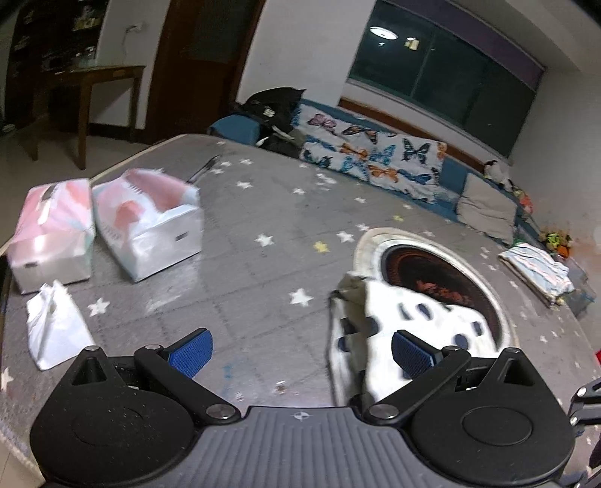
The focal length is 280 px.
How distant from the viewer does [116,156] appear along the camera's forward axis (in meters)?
1.917

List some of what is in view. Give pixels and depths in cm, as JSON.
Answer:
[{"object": "table", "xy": [263, 210], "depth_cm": 40.4}]

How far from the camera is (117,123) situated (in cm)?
210.2

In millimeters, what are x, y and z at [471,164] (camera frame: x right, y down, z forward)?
(1589, -946, 2180)

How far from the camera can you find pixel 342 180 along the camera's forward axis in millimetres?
616

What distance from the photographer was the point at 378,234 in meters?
0.462

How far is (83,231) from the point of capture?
0.198 metres

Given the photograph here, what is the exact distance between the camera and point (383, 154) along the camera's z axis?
180.2cm

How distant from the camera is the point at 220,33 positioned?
168.9cm

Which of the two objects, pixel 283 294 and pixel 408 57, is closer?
pixel 283 294

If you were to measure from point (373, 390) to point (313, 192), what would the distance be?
0.400 m

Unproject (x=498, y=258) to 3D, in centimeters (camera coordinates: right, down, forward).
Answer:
(50.3, -1.5, 59.3)

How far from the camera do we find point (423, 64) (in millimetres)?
2057

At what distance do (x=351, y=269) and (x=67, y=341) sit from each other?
32.3 cm

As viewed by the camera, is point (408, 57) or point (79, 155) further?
point (408, 57)

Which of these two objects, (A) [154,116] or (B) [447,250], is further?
(A) [154,116]

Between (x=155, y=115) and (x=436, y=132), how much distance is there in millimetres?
2694

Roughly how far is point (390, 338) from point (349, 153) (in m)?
1.762
